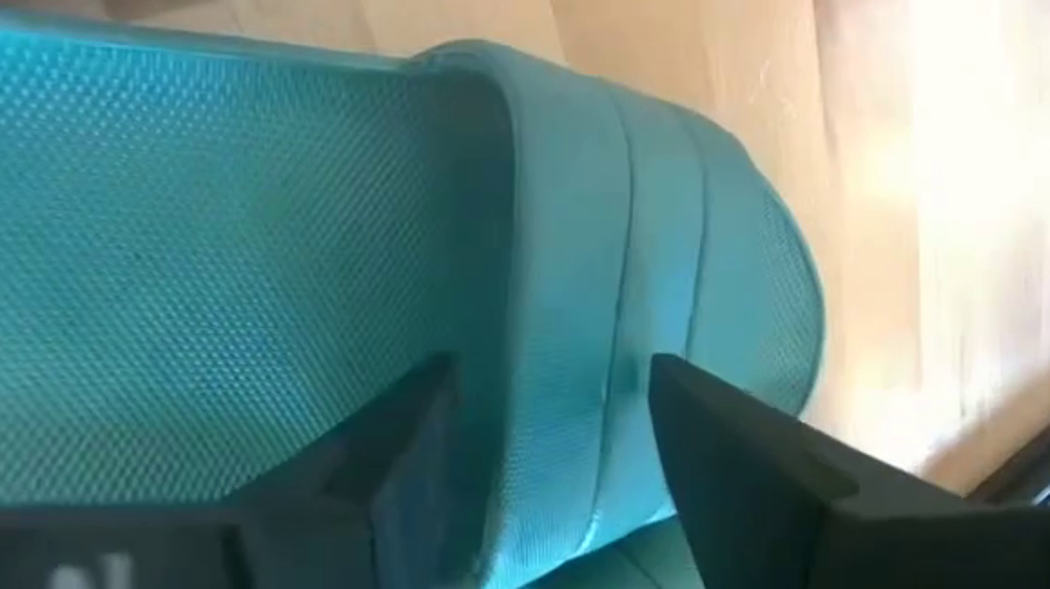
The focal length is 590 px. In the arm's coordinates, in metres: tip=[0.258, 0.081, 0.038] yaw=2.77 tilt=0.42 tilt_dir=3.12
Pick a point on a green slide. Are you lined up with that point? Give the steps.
Green slide: at (408, 249)
Where the gripper would land: (568, 386)
Gap right in the image ≈ -0.027 m
Gap up in the image ≈ 0.026 m
Image right, in the arm's axes = (cos(yaw), sin(yaw)) = (cos(2.77), sin(2.77)) = (-0.932, 0.363)
Image up, in the arm's axes = (-sin(yaw), cos(yaw)) = (-0.363, -0.932)
Move = gap right × image right + gap up × image up = -0.027 × (-0.932, 0.363) + 0.026 × (-0.363, -0.932) = (0.016, -0.034) m
Goal = tip + move = (0.258, 0.081) + (0.016, -0.034) = (0.274, 0.047) m
Distance to move = √(0.016² + (-0.034)²) = 0.038 m
Lined up (within 0.02 m)? 0.038 ≥ 0.02, so no
